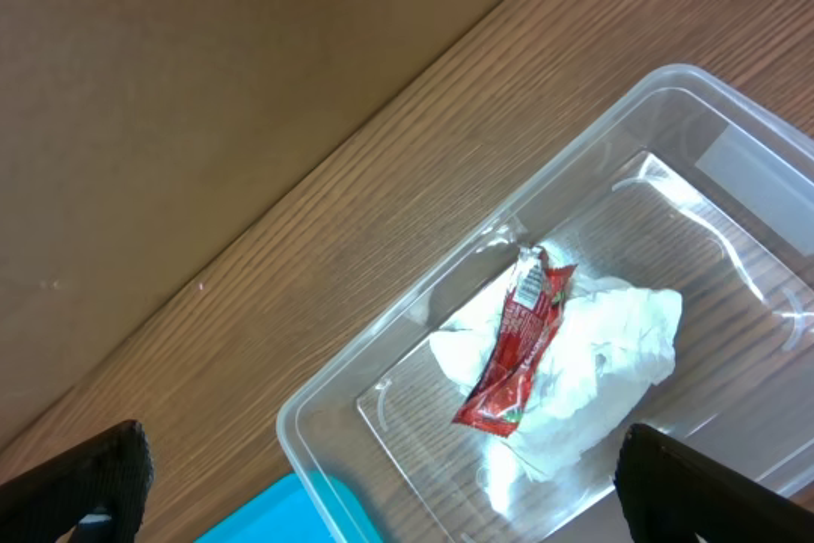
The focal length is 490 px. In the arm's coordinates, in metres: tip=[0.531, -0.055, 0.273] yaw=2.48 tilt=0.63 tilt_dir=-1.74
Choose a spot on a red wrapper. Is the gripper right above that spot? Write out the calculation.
Red wrapper: pixel (516, 347)
Where the gripper would land: (504, 363)
Gap right in the picture ≈ 0.008 m
Gap up in the picture ≈ 0.011 m
Picture right, in the arm's axes = (cos(yaw), sin(yaw)) = (cos(2.48), sin(2.48)) = (-0.789, 0.614)
Picture up, in the arm's axes = (-sin(yaw), cos(yaw)) = (-0.614, -0.789)
Move = gap right × picture right + gap up × picture up = 0.008 × (-0.789, 0.614) + 0.011 × (-0.614, -0.789) = (-0.013, -0.004) m
New position = tip + move = (0.531, -0.055) + (-0.013, -0.004) = (0.518, -0.059) m
Length of the move = √((-0.013)² + (-0.004)²) = 0.014 m
Lined up (within 0.02 m)? 0.014 < 0.02, so yes
